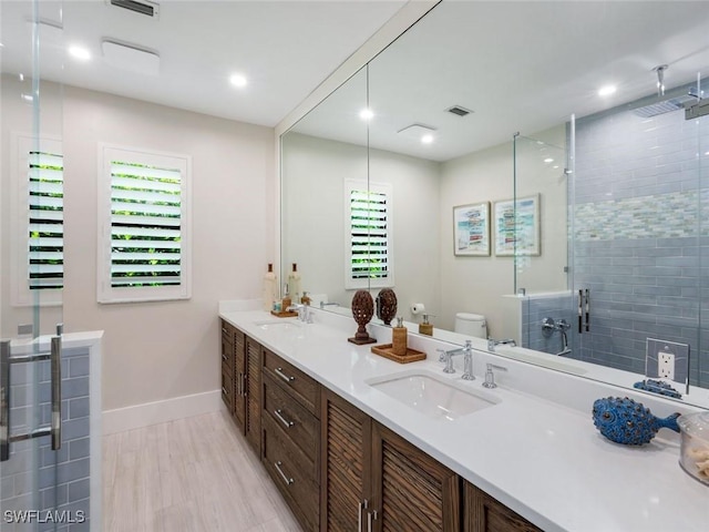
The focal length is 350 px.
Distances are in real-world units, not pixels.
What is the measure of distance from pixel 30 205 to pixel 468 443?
167cm

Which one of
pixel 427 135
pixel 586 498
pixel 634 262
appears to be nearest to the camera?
pixel 586 498

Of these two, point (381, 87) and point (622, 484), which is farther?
point (381, 87)

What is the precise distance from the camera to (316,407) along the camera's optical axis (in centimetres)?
150

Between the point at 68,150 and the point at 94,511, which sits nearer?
the point at 94,511

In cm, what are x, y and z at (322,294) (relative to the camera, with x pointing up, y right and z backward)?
(-24, -26, -291)

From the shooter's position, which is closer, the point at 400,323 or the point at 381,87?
the point at 400,323

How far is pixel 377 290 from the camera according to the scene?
2.21 m

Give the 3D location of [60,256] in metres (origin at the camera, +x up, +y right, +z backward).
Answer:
(0.05, -1.57, -1.86)

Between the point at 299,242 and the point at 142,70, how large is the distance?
1.68m

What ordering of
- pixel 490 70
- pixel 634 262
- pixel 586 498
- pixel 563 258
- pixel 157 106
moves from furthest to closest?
pixel 157 106 → pixel 490 70 → pixel 563 258 → pixel 634 262 → pixel 586 498

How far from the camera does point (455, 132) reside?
170 cm

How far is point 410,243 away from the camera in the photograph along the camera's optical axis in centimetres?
198

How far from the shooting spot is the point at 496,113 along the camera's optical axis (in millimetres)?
1500

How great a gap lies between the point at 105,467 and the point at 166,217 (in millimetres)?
1877

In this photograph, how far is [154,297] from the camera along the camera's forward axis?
2941mm

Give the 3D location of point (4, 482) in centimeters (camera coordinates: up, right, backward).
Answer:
(-69, -111, -110)

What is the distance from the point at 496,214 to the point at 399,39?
45.5 inches

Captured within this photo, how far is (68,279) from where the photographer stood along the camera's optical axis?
8.61 feet

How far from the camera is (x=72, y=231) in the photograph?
2.64 metres

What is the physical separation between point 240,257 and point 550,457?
300cm

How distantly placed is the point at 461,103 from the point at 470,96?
2.0 inches

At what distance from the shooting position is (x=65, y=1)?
178 cm
